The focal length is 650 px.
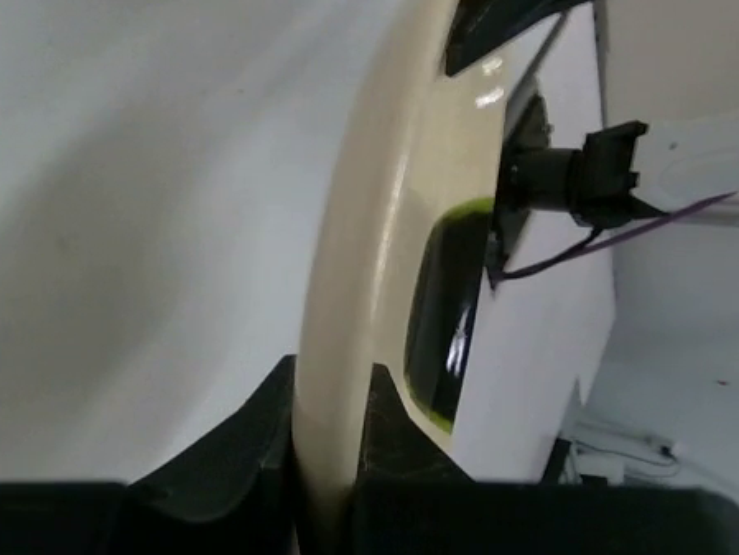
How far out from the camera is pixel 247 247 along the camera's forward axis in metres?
0.353

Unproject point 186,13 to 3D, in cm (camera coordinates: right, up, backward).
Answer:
(-8.5, 12.2, -30.0)

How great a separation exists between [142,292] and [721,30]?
0.767 metres

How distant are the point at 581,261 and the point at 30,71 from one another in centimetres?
83.8

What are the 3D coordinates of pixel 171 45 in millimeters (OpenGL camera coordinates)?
(-90, 106, -295)

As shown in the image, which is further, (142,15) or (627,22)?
(627,22)

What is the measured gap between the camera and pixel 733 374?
1287mm

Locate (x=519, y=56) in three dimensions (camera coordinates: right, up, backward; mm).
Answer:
(148, 218, -648)

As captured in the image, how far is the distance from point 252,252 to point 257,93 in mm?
85

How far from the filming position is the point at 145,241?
0.295 meters

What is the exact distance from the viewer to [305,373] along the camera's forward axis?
0.097 m

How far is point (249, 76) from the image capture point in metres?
0.340

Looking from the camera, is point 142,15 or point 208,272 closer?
point 142,15

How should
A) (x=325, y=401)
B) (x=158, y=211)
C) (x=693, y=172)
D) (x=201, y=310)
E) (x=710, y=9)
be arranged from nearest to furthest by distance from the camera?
1. (x=325, y=401)
2. (x=158, y=211)
3. (x=201, y=310)
4. (x=693, y=172)
5. (x=710, y=9)

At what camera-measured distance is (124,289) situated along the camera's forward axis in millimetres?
288

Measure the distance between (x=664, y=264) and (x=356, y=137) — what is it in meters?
1.109

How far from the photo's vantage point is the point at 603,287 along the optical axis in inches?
43.13

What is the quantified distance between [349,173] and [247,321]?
0.879ft

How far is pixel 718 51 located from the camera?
0.792 metres

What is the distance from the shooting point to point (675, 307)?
117.8cm

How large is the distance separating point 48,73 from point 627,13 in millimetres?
768

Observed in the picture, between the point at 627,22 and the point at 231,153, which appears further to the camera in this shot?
the point at 627,22

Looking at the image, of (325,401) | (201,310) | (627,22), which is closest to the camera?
(325,401)
